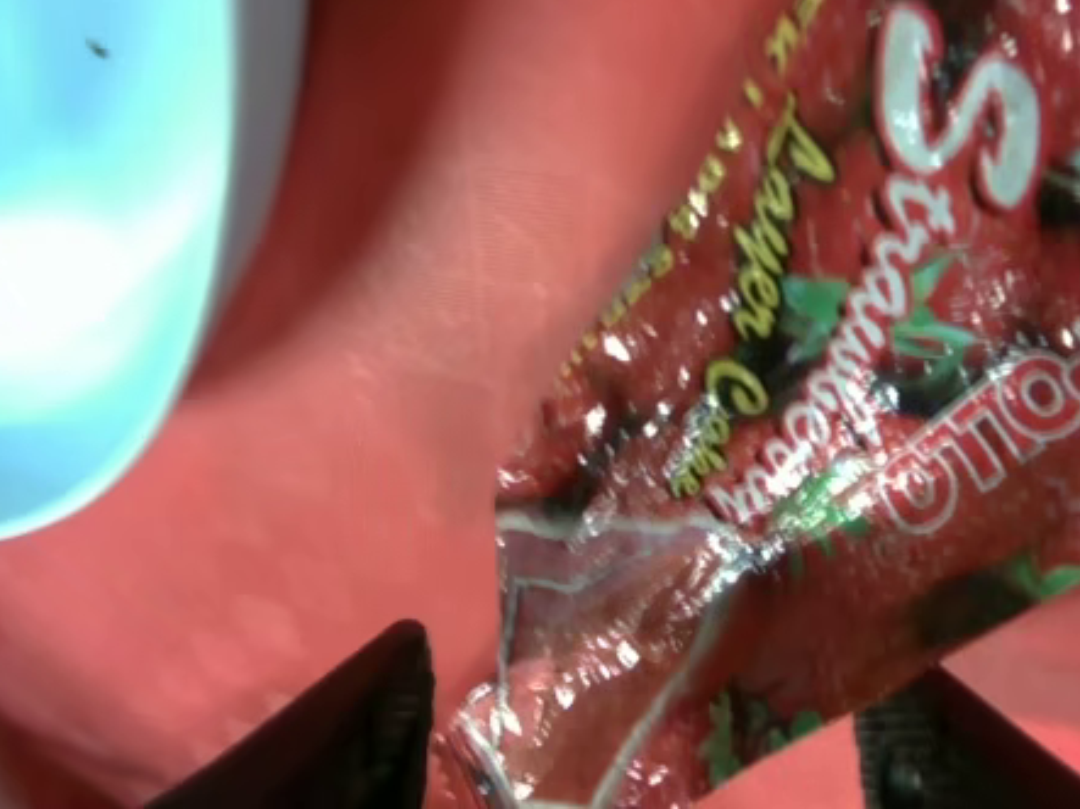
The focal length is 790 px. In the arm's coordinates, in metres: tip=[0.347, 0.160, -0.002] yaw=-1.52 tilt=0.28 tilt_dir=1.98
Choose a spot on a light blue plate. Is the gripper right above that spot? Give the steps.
Light blue plate: at (84, 54)
Going straight down, the gripper lands at: (660, 602)
Gap right in the image ≈ -0.062 m
Gap up in the image ≈ 0.065 m
Image right, in the arm's axes = (cos(yaw), sin(yaw)) = (cos(-1.52), sin(-1.52)) = (0.051, -0.999)
Image up, in the arm's axes = (-sin(yaw), cos(yaw)) = (0.999, 0.051)
Move = gap right × image right + gap up × image up = -0.062 × (0.051, -0.999) + 0.065 × (0.999, 0.051) = (0.062, 0.065) m
Goal = tip + move = (0.347, 0.160) + (0.062, 0.065) = (0.409, 0.225) m
Distance to move = √(0.062² + 0.065²) = 0.090 m
Lined up (within 0.02 m)? 0.090 ≥ 0.02, so no
